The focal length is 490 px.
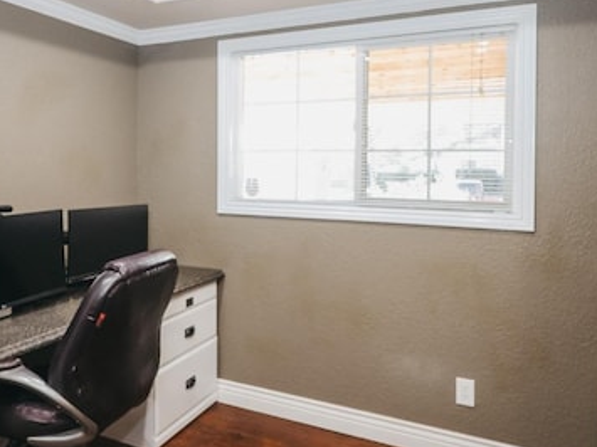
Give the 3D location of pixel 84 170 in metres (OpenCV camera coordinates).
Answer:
(-1.26, -0.31, 2.77)

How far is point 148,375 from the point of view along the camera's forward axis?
1968mm

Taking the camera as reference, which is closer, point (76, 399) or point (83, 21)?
point (76, 399)

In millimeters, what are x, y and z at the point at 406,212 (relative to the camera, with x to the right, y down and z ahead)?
(541, -67, 2596)

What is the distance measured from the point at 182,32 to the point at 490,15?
1.76m

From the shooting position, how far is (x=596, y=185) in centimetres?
232

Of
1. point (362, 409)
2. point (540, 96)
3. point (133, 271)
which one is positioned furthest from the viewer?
point (362, 409)

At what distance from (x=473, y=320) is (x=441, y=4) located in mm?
1561

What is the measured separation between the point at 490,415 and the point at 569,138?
137 cm

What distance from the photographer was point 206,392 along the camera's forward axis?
2.97 m

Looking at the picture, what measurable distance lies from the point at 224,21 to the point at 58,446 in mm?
2290

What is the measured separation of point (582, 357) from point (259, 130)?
1985 millimetres

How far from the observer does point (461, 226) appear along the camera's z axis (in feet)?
8.24

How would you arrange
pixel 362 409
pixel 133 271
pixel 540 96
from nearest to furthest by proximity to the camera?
pixel 133 271, pixel 540 96, pixel 362 409

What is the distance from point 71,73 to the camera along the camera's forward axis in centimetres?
261

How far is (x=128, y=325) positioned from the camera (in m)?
1.72

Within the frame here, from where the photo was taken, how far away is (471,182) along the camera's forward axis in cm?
255

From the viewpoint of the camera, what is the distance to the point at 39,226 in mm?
2187

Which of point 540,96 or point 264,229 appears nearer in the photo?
point 540,96

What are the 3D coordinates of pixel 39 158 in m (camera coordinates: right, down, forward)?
(-1.38, -0.34, 2.47)

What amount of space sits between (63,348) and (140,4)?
1824mm

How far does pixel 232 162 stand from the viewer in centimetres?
297

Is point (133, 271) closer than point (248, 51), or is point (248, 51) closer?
point (133, 271)
